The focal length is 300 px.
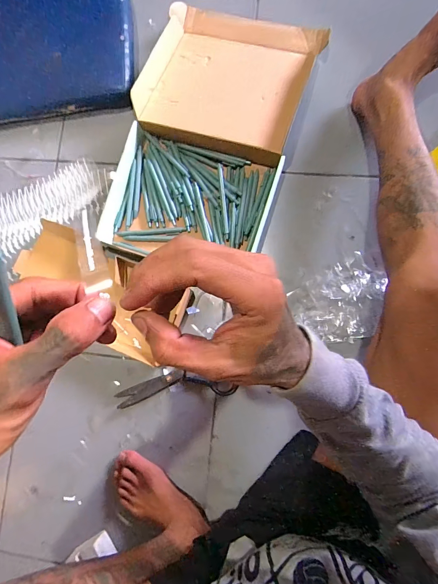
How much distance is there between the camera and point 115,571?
347 mm

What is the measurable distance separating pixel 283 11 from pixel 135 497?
3.231 ft

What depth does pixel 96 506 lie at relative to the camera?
57.5 cm

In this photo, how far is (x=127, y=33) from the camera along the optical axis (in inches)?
24.75

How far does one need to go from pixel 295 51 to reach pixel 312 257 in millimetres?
408

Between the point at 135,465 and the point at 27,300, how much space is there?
496mm

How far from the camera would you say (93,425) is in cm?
59.5

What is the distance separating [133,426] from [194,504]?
183 millimetres

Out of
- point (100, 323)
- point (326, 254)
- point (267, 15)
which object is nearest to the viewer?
point (100, 323)

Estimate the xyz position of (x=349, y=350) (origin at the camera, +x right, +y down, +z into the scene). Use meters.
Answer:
(0.239, 0.107, 0.545)

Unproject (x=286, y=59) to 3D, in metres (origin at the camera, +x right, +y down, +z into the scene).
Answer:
(0.133, -0.455, 0.605)

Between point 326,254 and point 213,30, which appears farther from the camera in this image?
point 213,30

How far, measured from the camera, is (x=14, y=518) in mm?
584

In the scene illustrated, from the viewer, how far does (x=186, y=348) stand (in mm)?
176

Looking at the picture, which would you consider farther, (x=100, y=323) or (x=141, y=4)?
(x=141, y=4)

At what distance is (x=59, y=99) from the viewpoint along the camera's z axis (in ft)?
2.181

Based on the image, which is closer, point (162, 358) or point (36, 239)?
point (162, 358)

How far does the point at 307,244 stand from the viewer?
585 mm

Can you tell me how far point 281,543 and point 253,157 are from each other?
1.952ft

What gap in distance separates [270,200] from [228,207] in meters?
0.080

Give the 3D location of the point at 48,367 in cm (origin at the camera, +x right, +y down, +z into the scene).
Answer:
(-8.5, 3.8, 15.3)

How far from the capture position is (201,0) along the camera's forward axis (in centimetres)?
66.7

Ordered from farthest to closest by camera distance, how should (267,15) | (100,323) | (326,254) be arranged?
(267,15)
(326,254)
(100,323)
